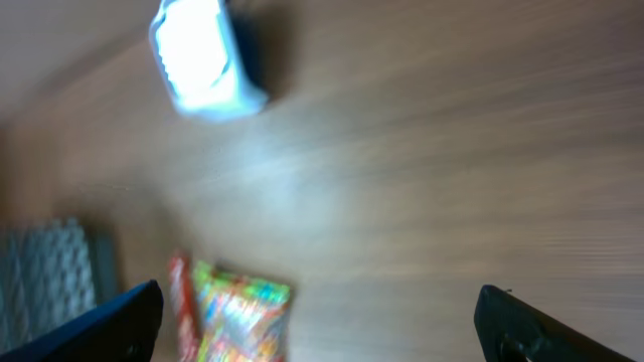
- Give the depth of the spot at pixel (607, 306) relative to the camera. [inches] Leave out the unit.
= 10
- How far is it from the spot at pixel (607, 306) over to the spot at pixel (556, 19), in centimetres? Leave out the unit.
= 24
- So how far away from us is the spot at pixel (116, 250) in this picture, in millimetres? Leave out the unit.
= 553
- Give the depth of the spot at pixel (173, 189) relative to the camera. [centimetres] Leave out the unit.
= 48
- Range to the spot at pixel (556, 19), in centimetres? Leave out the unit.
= 27
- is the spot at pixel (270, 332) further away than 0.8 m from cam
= no
